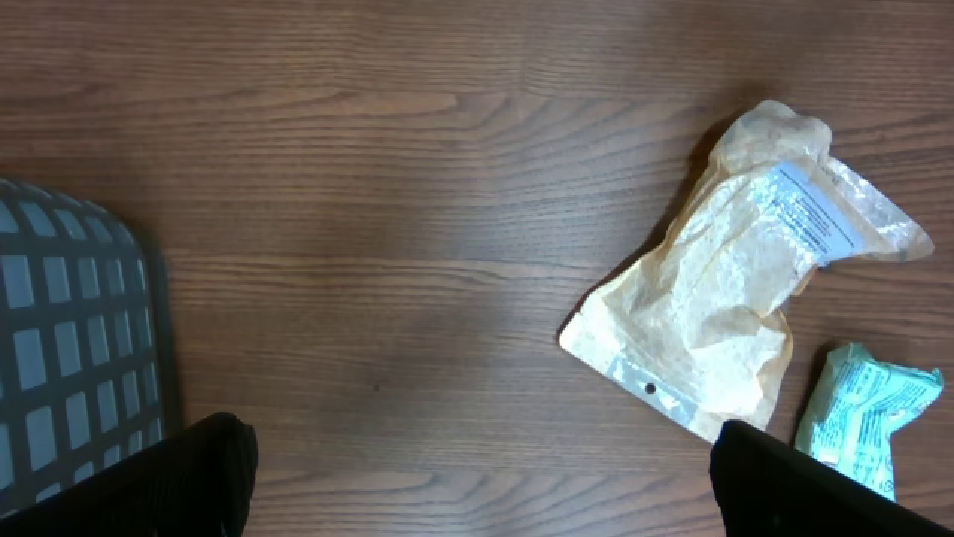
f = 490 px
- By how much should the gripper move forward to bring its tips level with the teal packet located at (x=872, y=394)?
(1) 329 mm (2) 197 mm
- 2
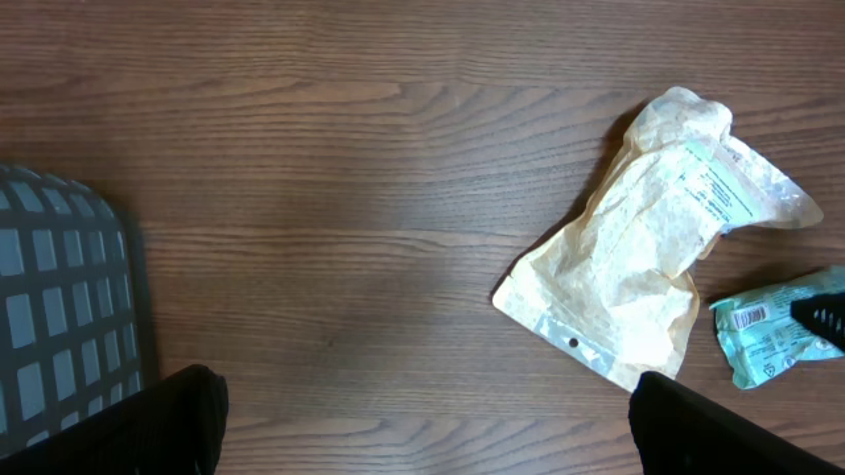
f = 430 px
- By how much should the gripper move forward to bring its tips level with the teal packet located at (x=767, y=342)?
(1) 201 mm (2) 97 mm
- 1
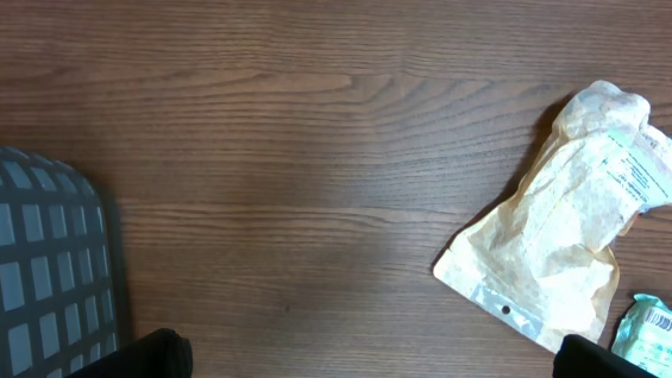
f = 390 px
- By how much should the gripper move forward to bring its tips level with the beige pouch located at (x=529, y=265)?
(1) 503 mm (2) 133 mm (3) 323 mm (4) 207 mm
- 4
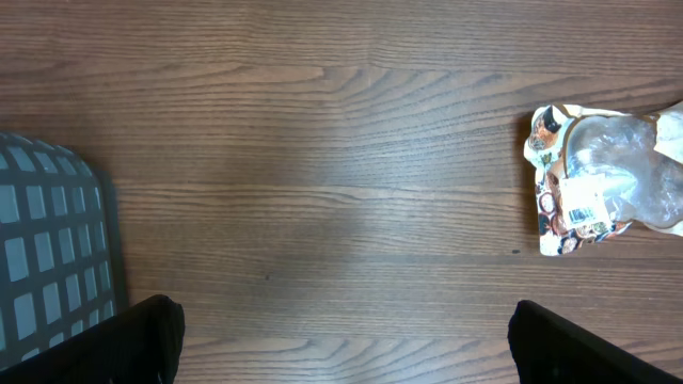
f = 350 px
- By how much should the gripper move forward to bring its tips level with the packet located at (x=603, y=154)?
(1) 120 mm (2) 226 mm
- 2
